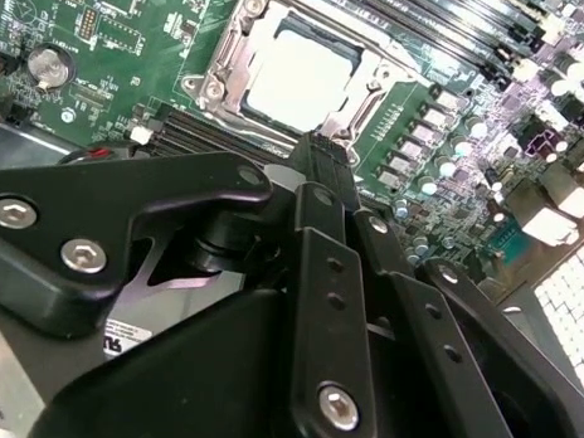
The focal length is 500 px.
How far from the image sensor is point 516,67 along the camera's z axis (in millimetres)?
223

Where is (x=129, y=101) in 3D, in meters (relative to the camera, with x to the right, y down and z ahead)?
(-0.084, -0.061, 0.252)

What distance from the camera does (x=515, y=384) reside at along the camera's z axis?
0.10 meters

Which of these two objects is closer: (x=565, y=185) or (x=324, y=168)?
(x=324, y=168)

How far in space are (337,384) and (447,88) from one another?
0.675 feet

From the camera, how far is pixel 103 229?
79 mm

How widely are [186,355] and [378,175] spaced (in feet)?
0.69

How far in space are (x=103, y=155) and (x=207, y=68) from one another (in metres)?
0.07

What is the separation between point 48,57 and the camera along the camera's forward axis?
0.762ft

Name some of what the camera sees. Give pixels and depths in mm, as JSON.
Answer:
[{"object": "cover", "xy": [230, 56], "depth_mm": 230}, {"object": "cpu", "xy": [300, 81], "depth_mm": 235}]

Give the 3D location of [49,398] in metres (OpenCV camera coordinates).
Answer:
(-0.031, 0.023, 0.063)

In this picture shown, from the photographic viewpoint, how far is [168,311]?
0.22m

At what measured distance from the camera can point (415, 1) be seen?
0.22m

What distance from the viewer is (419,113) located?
253 millimetres

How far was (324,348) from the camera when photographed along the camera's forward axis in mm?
73

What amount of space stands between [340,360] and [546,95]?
226 millimetres

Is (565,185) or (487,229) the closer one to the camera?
(565,185)

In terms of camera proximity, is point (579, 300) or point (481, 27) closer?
point (481, 27)
